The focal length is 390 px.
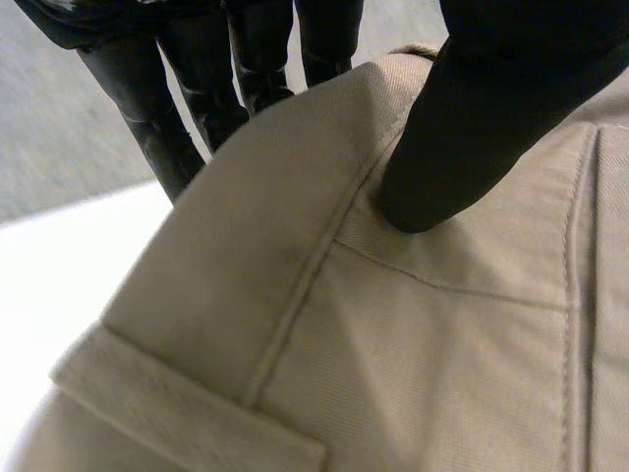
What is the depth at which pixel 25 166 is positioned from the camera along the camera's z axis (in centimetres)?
45.2

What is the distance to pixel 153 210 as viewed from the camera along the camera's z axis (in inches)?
15.55

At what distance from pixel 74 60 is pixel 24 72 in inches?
2.06

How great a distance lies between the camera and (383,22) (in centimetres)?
59.2

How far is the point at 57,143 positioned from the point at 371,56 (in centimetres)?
45.7

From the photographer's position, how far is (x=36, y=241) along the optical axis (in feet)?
1.224

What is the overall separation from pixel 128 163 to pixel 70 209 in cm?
9.0

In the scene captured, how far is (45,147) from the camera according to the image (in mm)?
455

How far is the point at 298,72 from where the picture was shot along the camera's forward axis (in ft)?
1.840

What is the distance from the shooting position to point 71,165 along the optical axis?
0.472 metres

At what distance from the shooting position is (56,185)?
472 millimetres

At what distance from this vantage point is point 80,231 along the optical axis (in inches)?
14.74

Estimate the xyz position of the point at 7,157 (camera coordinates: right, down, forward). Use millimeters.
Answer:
(-356, -94, 442)

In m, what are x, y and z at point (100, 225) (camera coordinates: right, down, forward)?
(-0.214, -0.014, 0.383)

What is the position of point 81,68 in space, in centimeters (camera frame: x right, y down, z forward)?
(-27.4, -20.0, 44.6)

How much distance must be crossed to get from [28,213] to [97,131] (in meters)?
0.132
